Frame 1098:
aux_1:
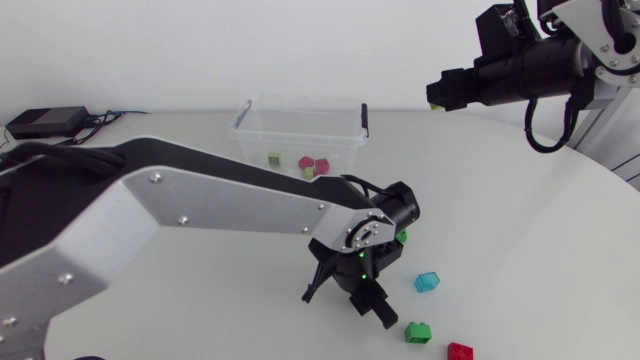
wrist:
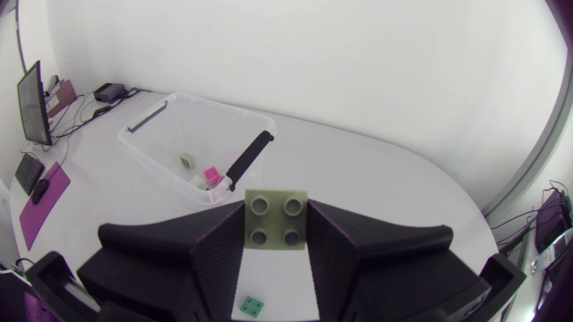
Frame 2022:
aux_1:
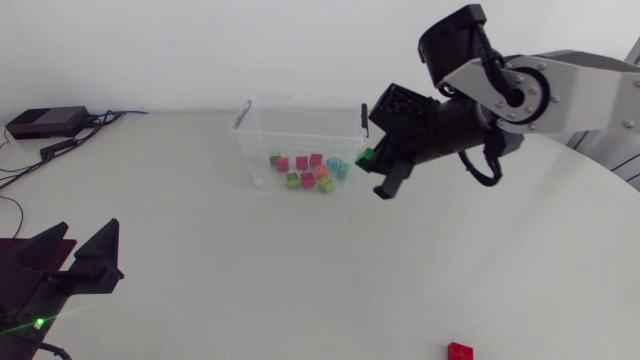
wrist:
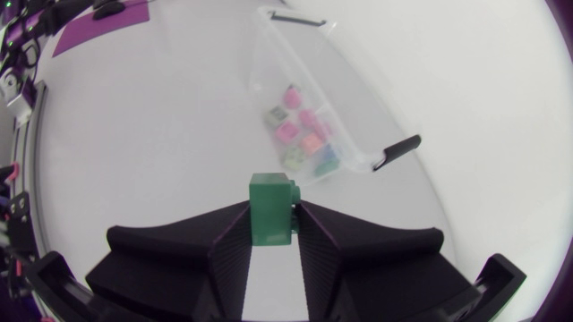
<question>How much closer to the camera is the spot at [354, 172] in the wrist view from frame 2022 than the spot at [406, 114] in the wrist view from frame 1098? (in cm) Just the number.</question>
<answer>13</answer>
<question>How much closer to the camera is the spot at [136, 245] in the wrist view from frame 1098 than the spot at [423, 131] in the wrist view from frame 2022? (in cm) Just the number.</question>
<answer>46</answer>
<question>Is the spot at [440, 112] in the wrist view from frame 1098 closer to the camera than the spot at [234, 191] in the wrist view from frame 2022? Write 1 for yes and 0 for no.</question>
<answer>0</answer>
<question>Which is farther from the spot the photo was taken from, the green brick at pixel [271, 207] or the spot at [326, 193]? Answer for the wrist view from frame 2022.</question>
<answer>spot at [326, 193]</answer>
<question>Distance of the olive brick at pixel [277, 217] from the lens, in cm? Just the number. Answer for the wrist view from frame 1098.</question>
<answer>10</answer>
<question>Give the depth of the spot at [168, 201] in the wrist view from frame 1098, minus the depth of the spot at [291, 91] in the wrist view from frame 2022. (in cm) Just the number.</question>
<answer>17</answer>
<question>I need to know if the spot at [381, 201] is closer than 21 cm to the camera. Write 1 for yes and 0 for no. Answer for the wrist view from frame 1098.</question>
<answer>0</answer>
